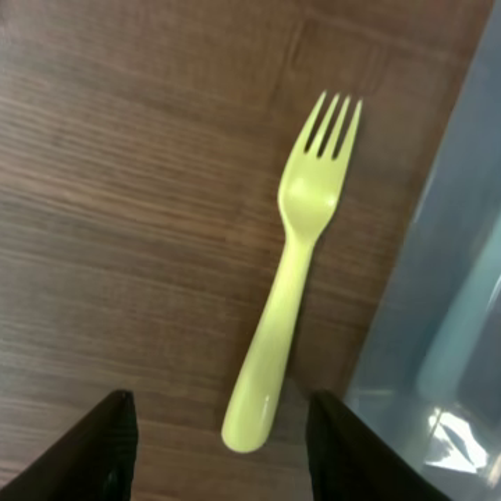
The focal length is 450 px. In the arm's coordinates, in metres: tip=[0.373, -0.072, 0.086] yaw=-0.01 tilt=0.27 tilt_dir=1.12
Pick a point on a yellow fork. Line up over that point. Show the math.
Yellow fork: pixel (291, 269)
Spot straight below the gripper: (196, 280)
Error right in the picture ≈ 0.041 m
Error up in the picture ≈ 0.004 m
Picture right, in the arm's axes = (cos(yaw), sin(yaw)) = (cos(-0.01), sin(-0.01)) = (1.000, -0.010)
Picture up, in the arm's axes = (-sin(yaw), cos(yaw)) = (0.010, 1.000)
Move = error right · picture right + error up · picture up = 0.041 · (1.000, -0.010) + 0.004 · (0.010, 1.000) = (0.041, 0.004) m
Goal = tip + move = (0.373, -0.072) + (0.041, 0.004) = (0.414, -0.068) m
Distance to move = √(0.041² + 0.004²) = 0.041 m
Lined up already (within 0.02 m)? 0.041 ≥ 0.02, so no
